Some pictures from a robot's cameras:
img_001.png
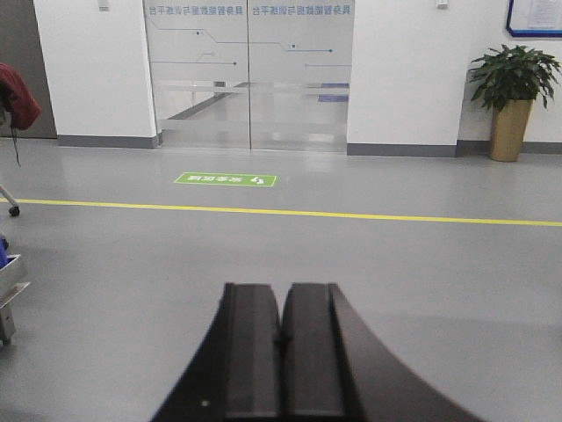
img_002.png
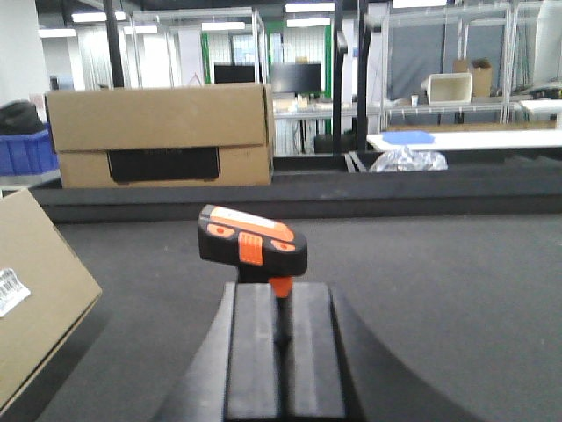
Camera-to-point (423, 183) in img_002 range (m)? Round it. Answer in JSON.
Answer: {"result_m": 0.9}
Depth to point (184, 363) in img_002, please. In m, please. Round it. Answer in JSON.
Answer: {"result_m": 0.5}
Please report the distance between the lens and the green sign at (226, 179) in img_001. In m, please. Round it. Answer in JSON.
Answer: {"result_m": 3.3}
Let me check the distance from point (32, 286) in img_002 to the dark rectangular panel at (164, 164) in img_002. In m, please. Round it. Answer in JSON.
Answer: {"result_m": 0.6}
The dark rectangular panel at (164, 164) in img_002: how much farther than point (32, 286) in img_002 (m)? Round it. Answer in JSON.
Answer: {"result_m": 0.5}
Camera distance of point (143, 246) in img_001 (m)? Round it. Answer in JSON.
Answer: {"result_m": 2.2}
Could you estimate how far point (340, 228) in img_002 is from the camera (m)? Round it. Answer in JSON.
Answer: {"result_m": 0.9}
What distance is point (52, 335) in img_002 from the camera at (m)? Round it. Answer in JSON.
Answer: {"result_m": 0.5}
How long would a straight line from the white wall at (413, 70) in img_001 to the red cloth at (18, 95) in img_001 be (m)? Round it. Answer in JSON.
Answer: {"result_m": 2.9}
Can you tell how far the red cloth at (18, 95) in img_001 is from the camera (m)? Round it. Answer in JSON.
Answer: {"result_m": 2.2}
